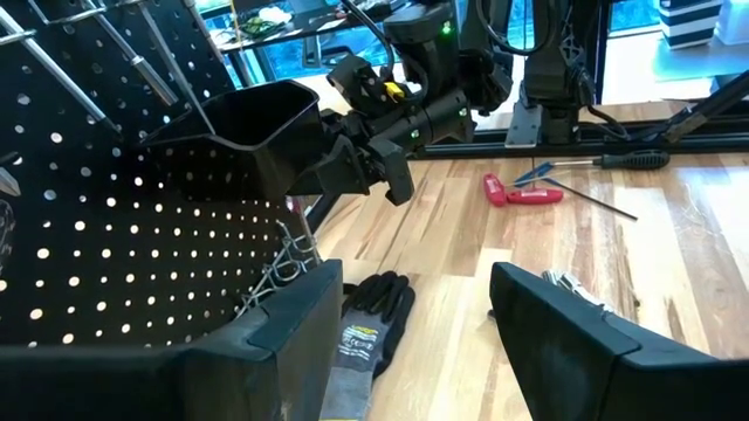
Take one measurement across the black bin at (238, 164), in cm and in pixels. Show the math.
True size ~ 12.6 cm
Edge pixels: (157, 165), (322, 131)
Size in pixels = sqrt((322 - 157)**2 + (165 - 131)**2) = 168 px
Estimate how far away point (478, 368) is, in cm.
37.7
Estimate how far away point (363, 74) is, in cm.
33.8
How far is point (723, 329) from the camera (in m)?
0.345
